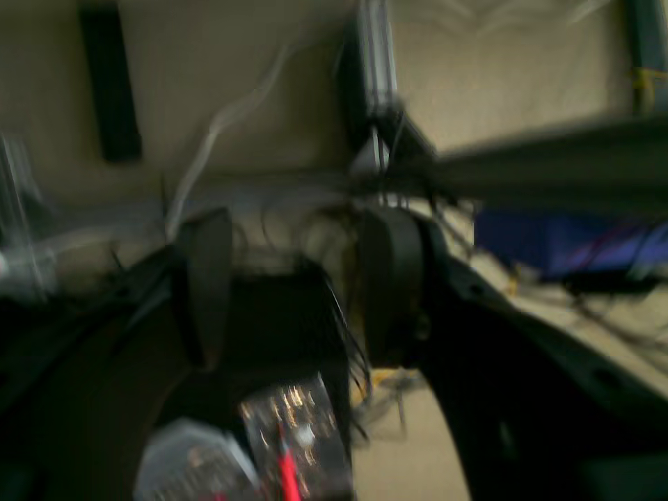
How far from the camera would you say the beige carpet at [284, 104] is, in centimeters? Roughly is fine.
65

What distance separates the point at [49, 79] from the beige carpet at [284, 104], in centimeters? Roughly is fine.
42

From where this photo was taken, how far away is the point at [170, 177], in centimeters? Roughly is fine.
66

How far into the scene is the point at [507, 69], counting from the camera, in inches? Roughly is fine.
30

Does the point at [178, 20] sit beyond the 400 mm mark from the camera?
yes

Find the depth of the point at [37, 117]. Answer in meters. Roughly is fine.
0.63

